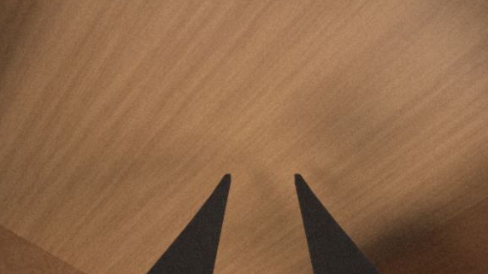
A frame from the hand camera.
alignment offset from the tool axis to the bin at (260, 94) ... 1 mm to the left, then 30 mm up
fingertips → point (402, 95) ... 78 mm
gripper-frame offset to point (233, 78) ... 14 mm to the left, then 38 mm up, then 26 mm forward
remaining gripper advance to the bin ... 26 mm
